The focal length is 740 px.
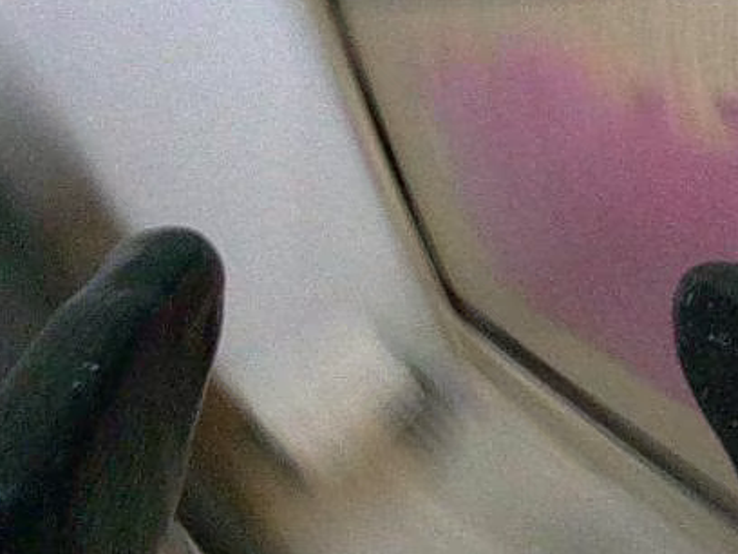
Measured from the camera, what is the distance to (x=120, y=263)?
0.087 m

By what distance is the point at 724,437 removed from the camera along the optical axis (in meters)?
0.090

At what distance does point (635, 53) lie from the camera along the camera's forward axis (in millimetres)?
566

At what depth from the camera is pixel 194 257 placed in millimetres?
93

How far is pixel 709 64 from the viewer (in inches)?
19.58

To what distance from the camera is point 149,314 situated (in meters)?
0.077

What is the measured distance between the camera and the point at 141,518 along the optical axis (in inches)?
3.05

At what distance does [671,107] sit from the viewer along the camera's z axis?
56.0 cm

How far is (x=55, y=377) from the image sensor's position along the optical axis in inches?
2.65
